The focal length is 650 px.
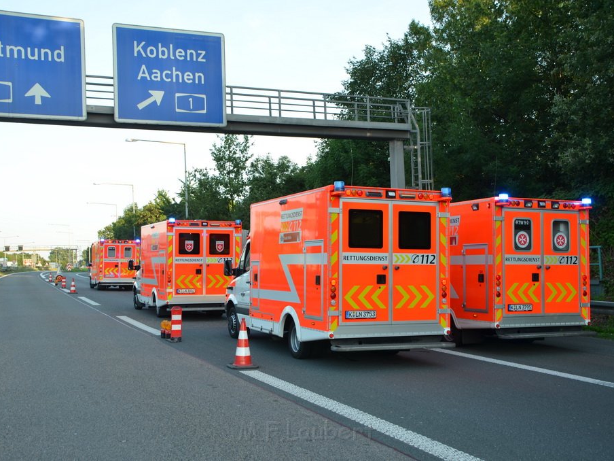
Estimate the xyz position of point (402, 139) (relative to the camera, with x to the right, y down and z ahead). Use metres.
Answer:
(3.21, -3.07, 21.75)

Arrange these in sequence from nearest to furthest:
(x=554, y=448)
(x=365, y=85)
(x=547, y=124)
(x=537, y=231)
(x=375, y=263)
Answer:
(x=554, y=448), (x=375, y=263), (x=537, y=231), (x=547, y=124), (x=365, y=85)

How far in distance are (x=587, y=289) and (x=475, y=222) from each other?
245 cm

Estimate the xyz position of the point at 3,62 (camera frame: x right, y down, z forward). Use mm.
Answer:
(-7726, -4272, 16421)

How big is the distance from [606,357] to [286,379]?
5.48 meters

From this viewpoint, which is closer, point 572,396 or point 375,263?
point 572,396

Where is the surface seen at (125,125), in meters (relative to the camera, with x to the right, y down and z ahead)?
(-5.08, -2.94, 18.08)

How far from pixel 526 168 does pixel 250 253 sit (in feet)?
48.3

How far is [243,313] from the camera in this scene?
42.6ft

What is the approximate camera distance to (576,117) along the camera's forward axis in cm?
1878

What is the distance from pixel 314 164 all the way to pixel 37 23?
73.0 ft

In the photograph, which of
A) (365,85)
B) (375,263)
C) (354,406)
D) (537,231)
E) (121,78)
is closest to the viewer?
(354,406)

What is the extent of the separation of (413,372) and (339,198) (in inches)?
110

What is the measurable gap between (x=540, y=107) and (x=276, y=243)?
1645cm

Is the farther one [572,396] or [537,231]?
[537,231]

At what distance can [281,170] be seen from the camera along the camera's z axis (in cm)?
4634

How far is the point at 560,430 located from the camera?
6.13 meters

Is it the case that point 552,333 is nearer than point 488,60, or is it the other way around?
point 552,333

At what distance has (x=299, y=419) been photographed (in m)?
6.54

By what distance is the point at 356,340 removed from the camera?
977 centimetres

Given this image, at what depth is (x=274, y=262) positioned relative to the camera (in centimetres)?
1140

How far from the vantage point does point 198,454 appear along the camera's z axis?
5.38 meters

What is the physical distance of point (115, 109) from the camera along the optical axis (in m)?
17.7
